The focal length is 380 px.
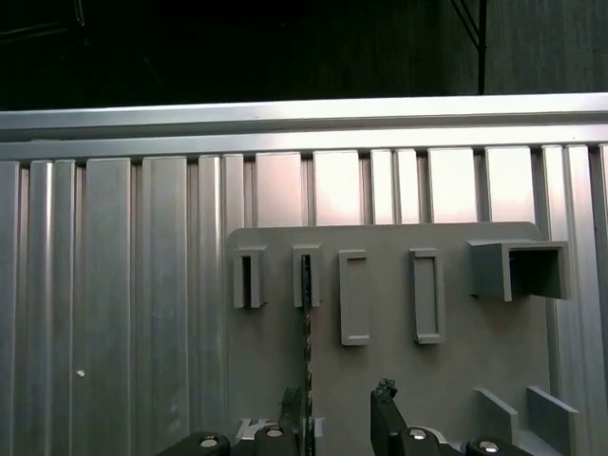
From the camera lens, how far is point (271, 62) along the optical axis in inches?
42.52

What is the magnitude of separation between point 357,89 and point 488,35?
42.7 cm

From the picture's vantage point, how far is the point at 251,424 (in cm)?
24.1

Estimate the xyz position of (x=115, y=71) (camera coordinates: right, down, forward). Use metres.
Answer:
(-0.542, -0.468, 1.081)

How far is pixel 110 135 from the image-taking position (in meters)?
0.26

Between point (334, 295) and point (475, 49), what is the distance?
111.9cm

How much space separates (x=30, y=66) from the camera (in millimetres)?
1089

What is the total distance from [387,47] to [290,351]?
42.13 inches

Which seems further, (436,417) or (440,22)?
(440,22)

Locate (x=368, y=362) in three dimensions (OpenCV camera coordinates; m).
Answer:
(0.043, 0.084, 0.245)

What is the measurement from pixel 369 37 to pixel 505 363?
1.07 metres

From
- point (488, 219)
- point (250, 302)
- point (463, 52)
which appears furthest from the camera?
point (463, 52)

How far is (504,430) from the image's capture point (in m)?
0.21

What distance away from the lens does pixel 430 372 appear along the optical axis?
0.801ft

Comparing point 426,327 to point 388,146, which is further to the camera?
point 388,146

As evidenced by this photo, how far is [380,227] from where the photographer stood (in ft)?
0.82

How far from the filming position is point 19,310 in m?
0.25
